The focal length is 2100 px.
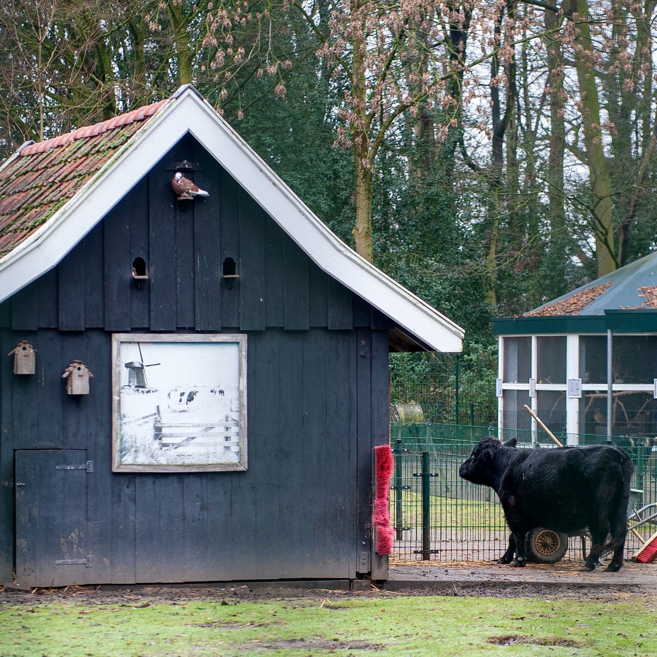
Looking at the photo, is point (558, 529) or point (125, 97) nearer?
point (558, 529)

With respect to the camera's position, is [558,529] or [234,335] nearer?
[234,335]

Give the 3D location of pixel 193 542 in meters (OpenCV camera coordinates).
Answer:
(-1.24, 1.97, 19.36)

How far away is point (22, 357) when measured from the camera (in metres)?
18.4

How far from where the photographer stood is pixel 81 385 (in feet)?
61.4

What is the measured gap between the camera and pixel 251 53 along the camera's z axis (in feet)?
157

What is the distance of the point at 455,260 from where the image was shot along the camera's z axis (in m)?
62.3

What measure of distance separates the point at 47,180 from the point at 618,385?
20742 mm

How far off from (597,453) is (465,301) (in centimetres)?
3815

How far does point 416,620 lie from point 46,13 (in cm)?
3015

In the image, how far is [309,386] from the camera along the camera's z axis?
20000mm

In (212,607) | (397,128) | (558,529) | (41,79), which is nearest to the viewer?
(212,607)

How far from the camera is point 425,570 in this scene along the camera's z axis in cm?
2233

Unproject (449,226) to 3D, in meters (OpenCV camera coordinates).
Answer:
(3.60, -3.02, 62.47)

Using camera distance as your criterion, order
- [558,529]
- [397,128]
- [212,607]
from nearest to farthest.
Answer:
[212,607]
[558,529]
[397,128]

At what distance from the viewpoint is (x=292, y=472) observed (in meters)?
19.8

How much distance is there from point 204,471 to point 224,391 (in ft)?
2.60

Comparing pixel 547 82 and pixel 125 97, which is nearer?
pixel 125 97

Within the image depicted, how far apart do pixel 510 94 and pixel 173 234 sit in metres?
48.2

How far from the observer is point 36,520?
1870 cm

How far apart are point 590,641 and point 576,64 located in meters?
45.1

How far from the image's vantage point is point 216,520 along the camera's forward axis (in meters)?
19.5

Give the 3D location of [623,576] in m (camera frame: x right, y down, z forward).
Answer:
(3.19, 2.68, 22.75)
